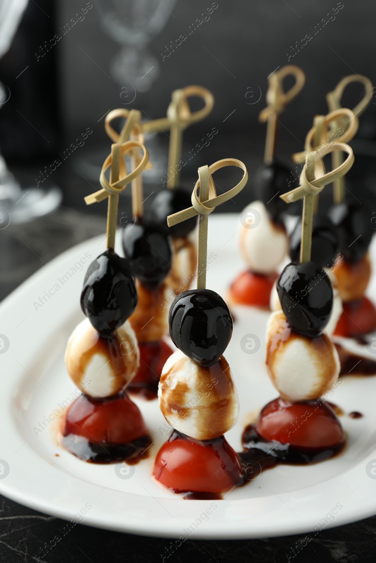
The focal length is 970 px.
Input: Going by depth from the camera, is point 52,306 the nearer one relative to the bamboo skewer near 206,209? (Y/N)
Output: N.
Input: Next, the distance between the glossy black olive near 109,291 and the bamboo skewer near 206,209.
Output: About 0.043 m.
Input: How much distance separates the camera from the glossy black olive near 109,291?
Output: About 0.294 m.
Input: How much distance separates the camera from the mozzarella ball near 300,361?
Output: About 0.304 m.
